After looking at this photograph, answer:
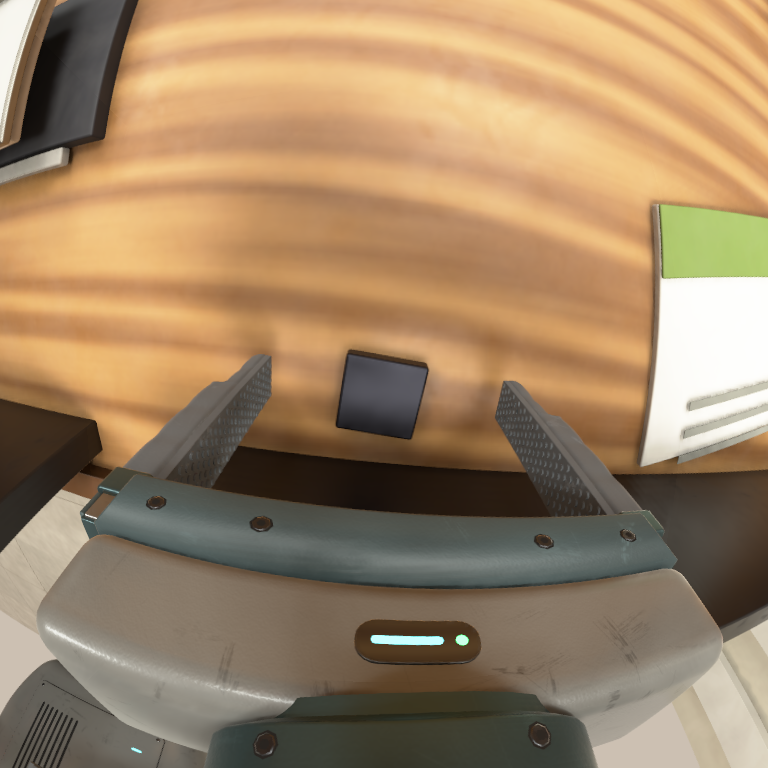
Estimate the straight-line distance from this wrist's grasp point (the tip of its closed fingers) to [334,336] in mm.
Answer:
46

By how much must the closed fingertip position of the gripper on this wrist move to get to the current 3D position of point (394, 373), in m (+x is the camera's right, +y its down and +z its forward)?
(0.004, -0.008, 0.011)

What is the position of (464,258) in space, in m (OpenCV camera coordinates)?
(0.046, -0.072, 0.206)

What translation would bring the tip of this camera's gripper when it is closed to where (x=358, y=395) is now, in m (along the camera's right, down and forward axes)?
(-0.017, 0.005, 0.016)

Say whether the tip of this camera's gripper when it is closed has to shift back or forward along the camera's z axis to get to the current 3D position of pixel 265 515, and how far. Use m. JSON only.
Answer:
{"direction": "back", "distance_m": 0.137}

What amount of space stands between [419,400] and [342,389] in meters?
0.05

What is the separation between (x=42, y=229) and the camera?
18.8cm

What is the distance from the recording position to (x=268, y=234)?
0.20 m

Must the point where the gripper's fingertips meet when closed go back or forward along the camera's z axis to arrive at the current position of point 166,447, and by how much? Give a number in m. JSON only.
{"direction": "back", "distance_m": 0.104}

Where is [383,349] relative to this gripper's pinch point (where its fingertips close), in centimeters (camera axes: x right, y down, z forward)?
(-0.2, -2.3, 1.8)

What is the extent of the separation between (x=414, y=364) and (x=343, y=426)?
5.8 cm

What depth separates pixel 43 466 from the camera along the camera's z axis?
0.18 meters

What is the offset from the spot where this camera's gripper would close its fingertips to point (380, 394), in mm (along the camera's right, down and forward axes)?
(-4, 4, 15)

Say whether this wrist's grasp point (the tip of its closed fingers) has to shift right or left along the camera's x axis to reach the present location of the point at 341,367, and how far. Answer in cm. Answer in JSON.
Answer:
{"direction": "left", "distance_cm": 2.8}

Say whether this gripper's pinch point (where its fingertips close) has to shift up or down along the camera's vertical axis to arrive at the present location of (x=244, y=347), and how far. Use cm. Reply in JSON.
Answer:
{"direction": "up", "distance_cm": 2.5}

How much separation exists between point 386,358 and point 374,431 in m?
0.05

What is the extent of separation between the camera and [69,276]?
20.3cm

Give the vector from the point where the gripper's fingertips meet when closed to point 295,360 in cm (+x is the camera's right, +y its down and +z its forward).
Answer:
(-5.6, -1.6, 2.0)

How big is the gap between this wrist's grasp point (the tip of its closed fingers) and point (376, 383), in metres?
0.01

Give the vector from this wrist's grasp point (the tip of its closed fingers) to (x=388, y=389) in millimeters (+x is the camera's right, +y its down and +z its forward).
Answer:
(1, 1, 14)
